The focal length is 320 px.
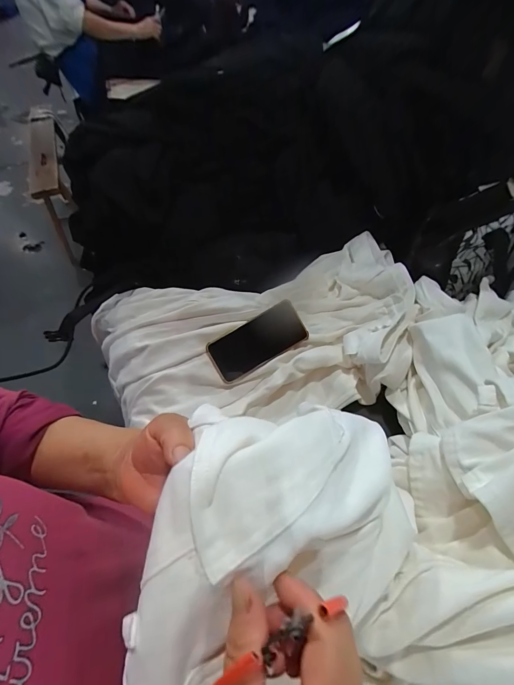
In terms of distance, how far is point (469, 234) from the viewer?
0.513 metres

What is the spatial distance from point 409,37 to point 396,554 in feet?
2.282

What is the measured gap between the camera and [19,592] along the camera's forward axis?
0.555ft

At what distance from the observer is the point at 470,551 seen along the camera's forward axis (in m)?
0.303

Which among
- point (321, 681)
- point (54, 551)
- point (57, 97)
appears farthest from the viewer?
point (57, 97)

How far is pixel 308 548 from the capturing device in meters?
0.238

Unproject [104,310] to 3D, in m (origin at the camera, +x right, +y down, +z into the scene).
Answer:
(-0.308, -0.065, 0.640)

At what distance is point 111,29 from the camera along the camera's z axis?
3.796 feet

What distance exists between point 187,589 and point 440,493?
0.289 meters

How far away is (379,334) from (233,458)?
386 mm

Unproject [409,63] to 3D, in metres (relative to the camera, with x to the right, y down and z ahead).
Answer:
(0.255, -0.466, 0.528)

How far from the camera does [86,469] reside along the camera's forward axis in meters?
0.281

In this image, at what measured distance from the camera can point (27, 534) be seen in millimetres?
189

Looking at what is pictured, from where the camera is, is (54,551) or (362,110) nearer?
(54,551)

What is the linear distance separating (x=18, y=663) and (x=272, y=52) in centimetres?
82.3

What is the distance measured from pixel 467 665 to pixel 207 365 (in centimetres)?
44.4

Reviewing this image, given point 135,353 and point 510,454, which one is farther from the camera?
point 135,353

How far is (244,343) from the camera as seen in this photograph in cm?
55.1

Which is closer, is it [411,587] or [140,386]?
[411,587]

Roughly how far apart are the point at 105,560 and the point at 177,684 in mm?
103

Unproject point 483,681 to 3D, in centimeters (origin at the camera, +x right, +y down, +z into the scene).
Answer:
(17.2, 25.7, 24.0)

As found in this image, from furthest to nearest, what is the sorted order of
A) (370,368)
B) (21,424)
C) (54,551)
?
(370,368) > (21,424) > (54,551)

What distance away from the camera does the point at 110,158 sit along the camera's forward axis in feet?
1.965
